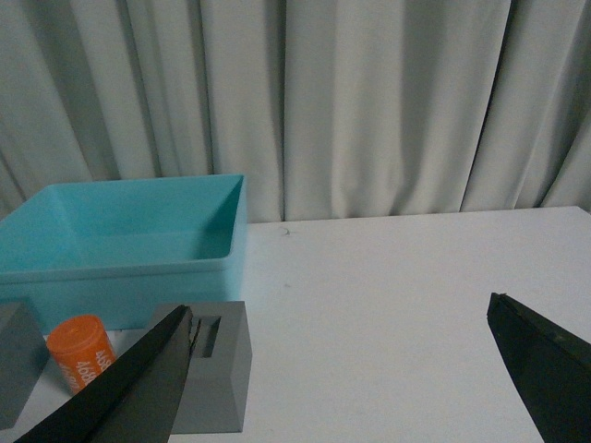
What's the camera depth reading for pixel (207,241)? Approximately 61.0 cm
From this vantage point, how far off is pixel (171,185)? Approximately 59.2 cm
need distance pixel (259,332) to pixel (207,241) Approximately 22.3 cm
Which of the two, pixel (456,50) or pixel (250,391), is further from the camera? Pixel (456,50)
